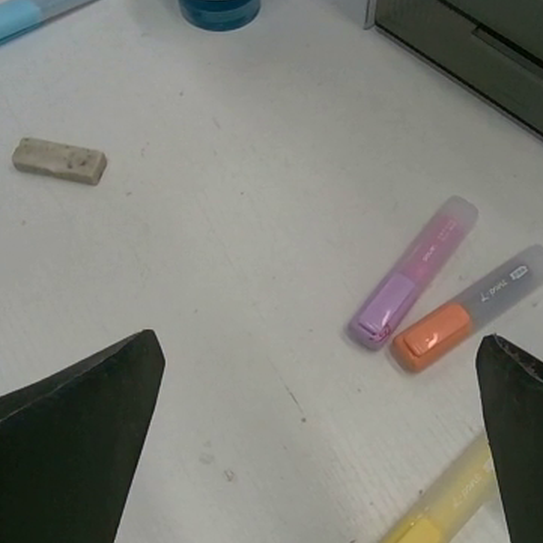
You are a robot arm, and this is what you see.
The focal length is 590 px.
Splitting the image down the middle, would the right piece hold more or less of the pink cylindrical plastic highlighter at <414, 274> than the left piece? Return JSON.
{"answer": "more"}
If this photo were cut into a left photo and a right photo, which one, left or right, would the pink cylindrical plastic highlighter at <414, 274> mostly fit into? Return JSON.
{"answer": "right"}
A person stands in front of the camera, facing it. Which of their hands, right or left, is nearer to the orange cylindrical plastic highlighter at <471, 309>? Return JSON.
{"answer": "left"}
